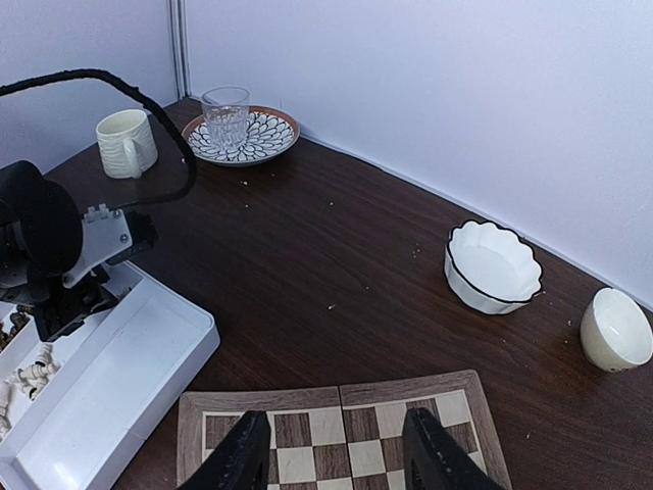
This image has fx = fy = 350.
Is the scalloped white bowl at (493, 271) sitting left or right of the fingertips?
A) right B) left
A

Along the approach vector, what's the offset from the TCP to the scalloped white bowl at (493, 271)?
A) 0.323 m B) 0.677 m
A

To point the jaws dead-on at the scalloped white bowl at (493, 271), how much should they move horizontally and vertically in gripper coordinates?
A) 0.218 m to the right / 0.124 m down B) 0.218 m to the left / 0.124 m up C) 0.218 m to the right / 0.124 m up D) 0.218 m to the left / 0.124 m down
A

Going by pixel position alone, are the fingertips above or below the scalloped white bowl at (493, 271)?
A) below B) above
A

